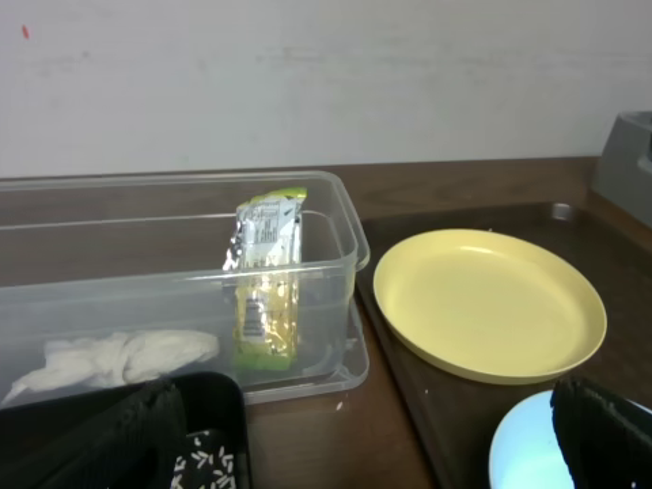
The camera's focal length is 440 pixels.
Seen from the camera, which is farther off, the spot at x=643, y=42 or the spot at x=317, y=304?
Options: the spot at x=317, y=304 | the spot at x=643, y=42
the spot at x=643, y=42
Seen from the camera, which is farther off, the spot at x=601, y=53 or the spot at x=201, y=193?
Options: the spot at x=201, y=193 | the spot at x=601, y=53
the spot at x=601, y=53
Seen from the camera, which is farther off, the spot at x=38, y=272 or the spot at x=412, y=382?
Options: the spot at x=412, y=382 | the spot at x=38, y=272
the spot at x=38, y=272
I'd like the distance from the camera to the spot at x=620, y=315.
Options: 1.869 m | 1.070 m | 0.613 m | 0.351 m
0.351 m
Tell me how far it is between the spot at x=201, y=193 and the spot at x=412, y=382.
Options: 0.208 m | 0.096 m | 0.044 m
0.208 m
